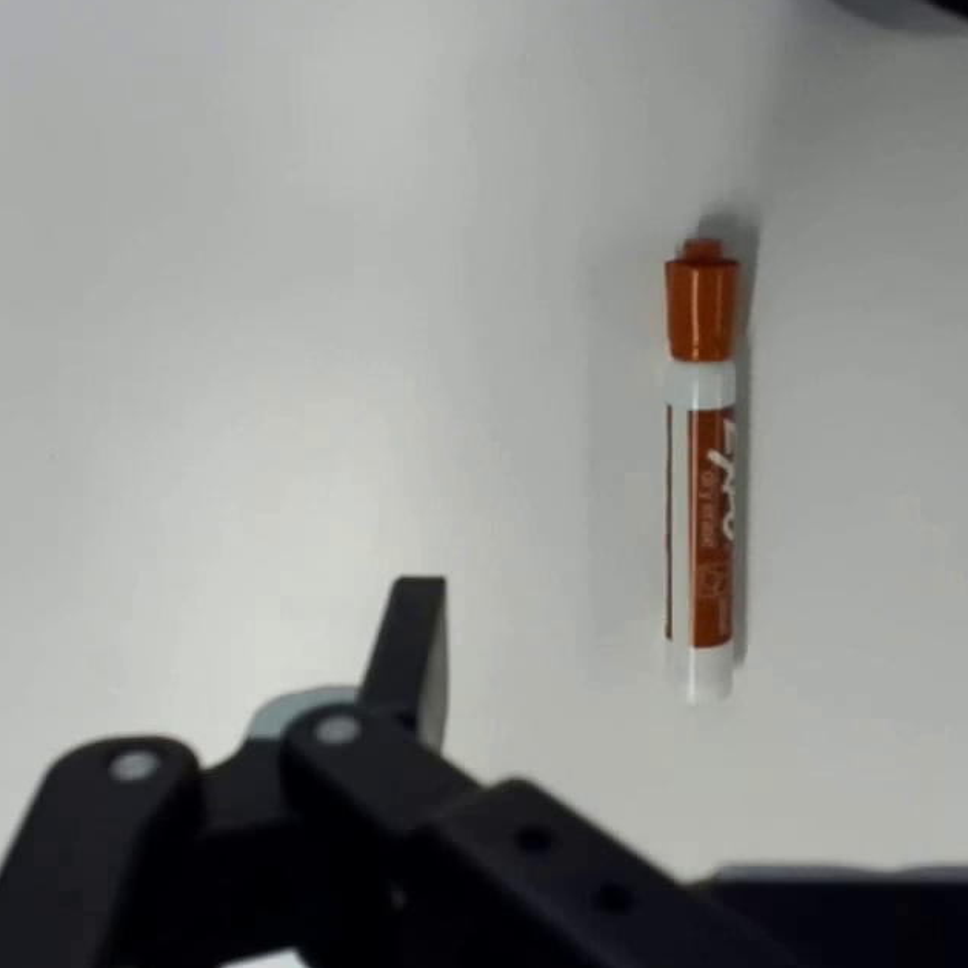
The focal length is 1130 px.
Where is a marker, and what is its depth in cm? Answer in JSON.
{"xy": [700, 279], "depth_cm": 27.2}
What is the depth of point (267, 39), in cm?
27.2
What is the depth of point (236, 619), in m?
0.329
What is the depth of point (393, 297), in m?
0.292
